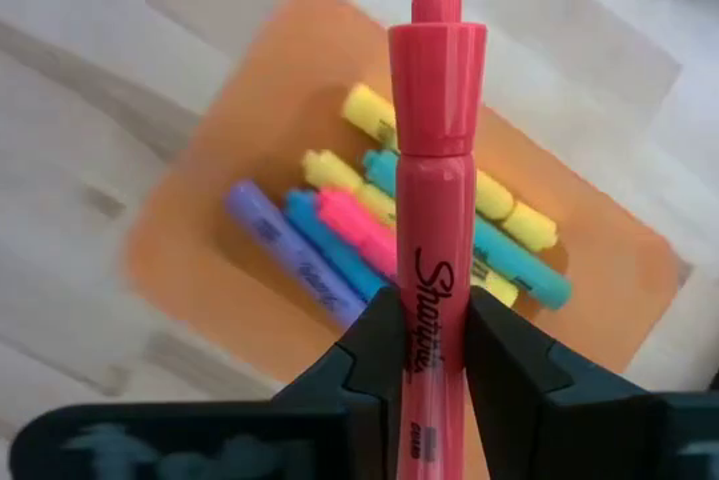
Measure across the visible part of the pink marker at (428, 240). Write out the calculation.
Actual size ≈ 1.7 cm
Edges: (397, 240), (473, 240)
Apparent size = 473 - 397 = 76 px
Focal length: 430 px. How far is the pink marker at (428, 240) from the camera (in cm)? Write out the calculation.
Depth = focal length * actual size / apparent size = 430 * 1.7 / 76 = 9.6 cm
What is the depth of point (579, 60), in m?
0.227
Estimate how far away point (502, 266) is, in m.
0.218
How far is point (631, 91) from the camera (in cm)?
23.1
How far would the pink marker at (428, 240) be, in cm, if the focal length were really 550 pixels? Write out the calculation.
Depth = focal length * actual size / apparent size = 550 * 1.7 / 76 = 12.3 cm
